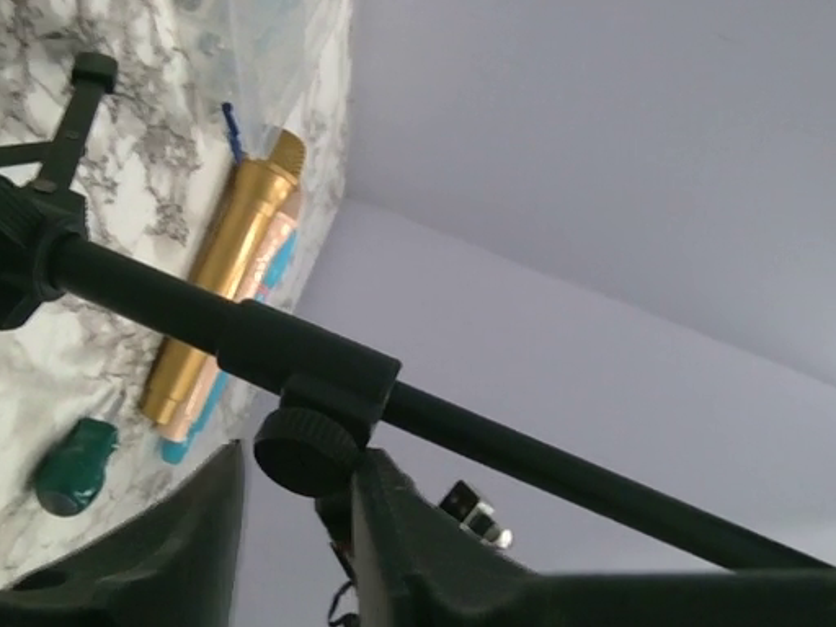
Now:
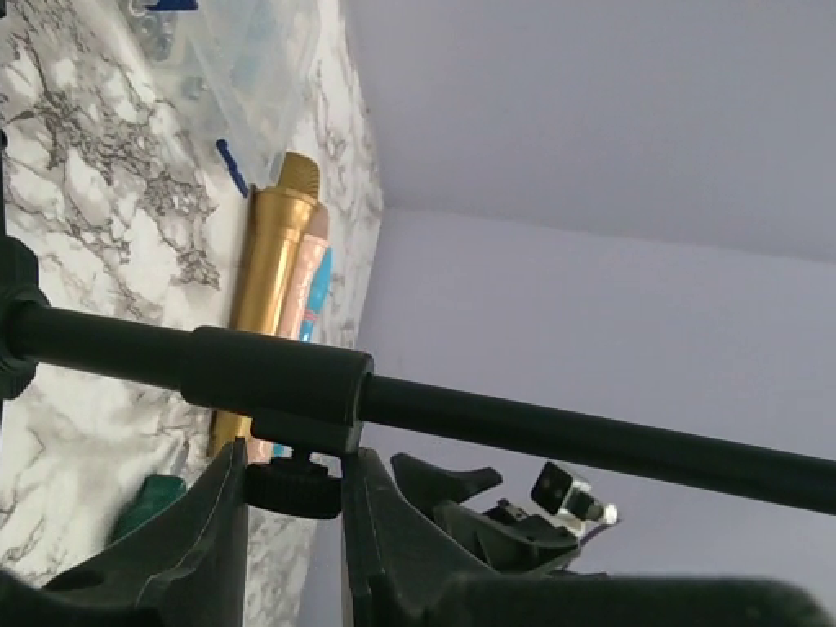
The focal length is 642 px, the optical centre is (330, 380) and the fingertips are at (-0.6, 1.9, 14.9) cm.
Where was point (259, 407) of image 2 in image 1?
[289, 387]
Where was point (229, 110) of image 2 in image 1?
[244, 75]
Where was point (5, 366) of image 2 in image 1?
[39, 290]
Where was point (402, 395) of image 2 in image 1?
[414, 401]
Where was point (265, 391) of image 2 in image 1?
[300, 374]
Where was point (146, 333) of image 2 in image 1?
[186, 291]
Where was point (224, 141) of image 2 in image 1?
[230, 104]
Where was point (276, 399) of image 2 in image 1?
[310, 384]
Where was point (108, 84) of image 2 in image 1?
[136, 21]
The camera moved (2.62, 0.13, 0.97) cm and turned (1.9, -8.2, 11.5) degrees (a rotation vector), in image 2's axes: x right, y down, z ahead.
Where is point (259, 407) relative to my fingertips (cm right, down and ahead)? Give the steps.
In image 1: (289, 387)
Lens distortion: small
Corrected for the turn = (289, 387) rotated by (-1.9, 8.2, -11.5) degrees = (385, 407)
Shift in x = 385 - 259 = 126 px
Pixels from centre = 385 - 330 = 55 px
Depth = (focal length * move right - pixels from centre * move ahead) / shift = (642 * 2.62 - 55 * 0.97) / 126 = (1682.04 - 53.35) / 126 = 1628.69 / 126 = 12.9 cm
Right of the camera = (x - centre x) * depth / focal length = (259 - 330) * 12.9 / 642 = -1.4 cm
Down from the camera = (y - centre y) * depth / focal length = (407 - 380) * 12.9 / 642 = 0.5 cm
From the fingertips = (right, down, depth) - fingertips = (-1.4, 0.5, 12.9) - (-0.6, 1.9, 14.9) = (-0.8, -1.4, -2.0) cm
Would closing now pinch that exact spot? no
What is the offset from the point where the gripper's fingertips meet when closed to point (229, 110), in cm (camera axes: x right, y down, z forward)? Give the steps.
In image 1: (244, 75)
Lens distortion: small
Corrected for the turn = (244, 75) rotated by (-1.9, 8.2, -11.5) degrees = (281, 118)
Shift in x = 281 - 229 = 52 px
Pixels from centre = 281 - 330 = -49 px
Depth = (focal length * move right - pixels from centre * move ahead) / shift = (642 * 2.62 - (-49) * 0.97) / 52 = (1682.04 - (-47.53)) / 52 = 1729.57 / 52 = 33.3 cm
Right of the camera = (x - centre x) * depth / focal length = (229 - 330) * 33.3 / 642 = -5.2 cm
Down from the camera = (y - centre y) * depth / focal length = (110 - 380) * 33.3 / 642 = -14.0 cm
From the fingertips = (right, down, depth) - fingertips = (-5.2, -14.0, 33.3) - (-0.6, 1.9, 14.9) = (-4.6, -15.9, 18.4) cm
Would closing now pinch that exact spot? no
